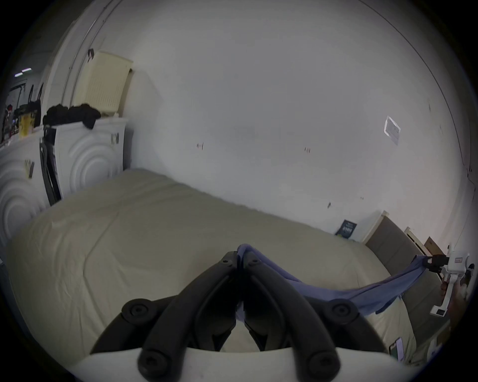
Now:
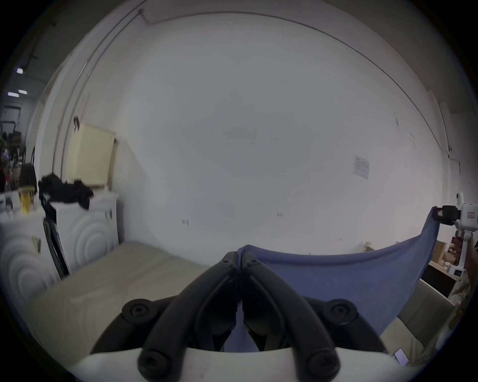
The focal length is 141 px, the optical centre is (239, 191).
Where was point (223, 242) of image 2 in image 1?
[239, 172]
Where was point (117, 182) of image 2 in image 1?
[129, 110]
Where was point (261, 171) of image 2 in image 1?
[291, 99]
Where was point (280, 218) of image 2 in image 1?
[306, 154]
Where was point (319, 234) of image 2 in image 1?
[343, 184]
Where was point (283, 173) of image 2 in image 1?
[315, 107]
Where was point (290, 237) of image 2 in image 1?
[313, 179]
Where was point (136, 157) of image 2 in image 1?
[153, 81]
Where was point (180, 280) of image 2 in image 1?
[183, 207]
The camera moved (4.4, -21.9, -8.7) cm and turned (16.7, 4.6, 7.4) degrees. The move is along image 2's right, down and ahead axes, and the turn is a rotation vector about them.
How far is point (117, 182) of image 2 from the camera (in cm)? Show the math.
In image 1: (129, 110)
Lens distortion: too large to triangulate
Depth by eye ≈ 95.0 cm
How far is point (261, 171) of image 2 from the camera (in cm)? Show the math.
In image 1: (291, 99)
Lens distortion: too large to triangulate
Depth by eye ≈ 91.9 cm
